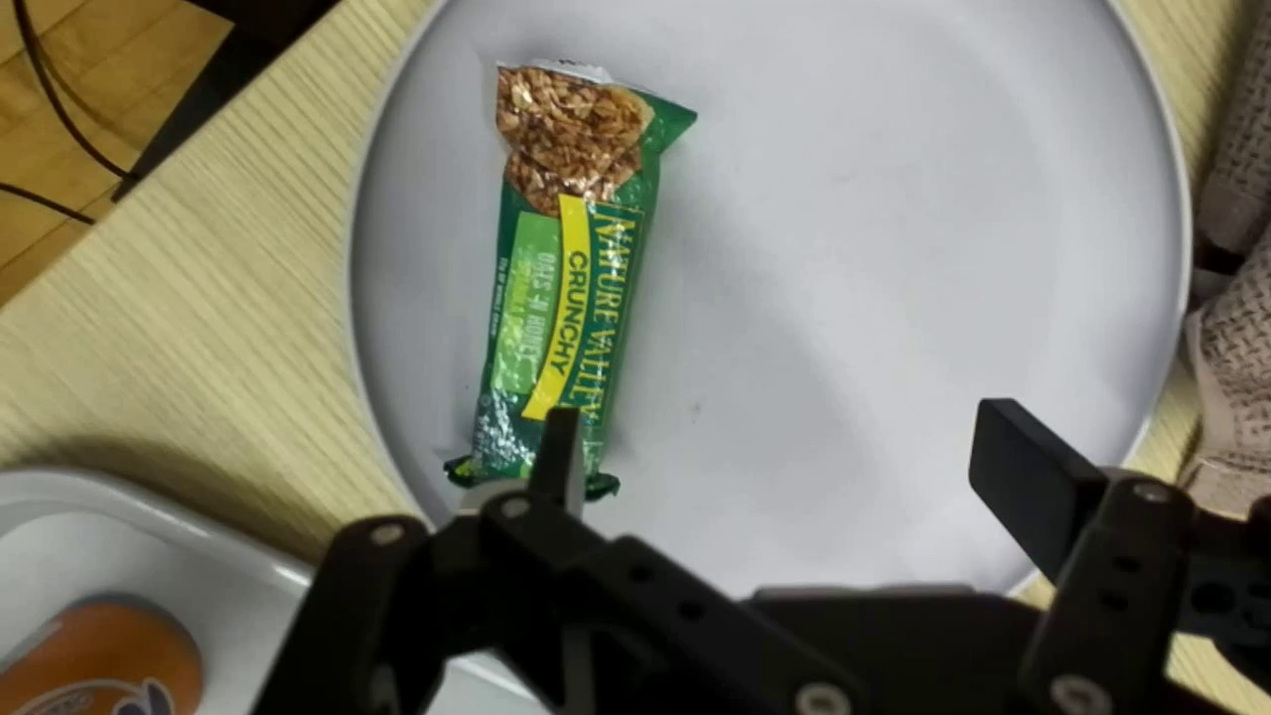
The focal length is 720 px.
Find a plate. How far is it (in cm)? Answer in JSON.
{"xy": [916, 259], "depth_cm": 23.9}
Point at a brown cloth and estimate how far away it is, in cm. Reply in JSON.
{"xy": [1228, 326], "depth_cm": 22.3}
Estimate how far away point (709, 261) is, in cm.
23.5
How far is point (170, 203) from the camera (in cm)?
22.3
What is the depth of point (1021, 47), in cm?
22.5
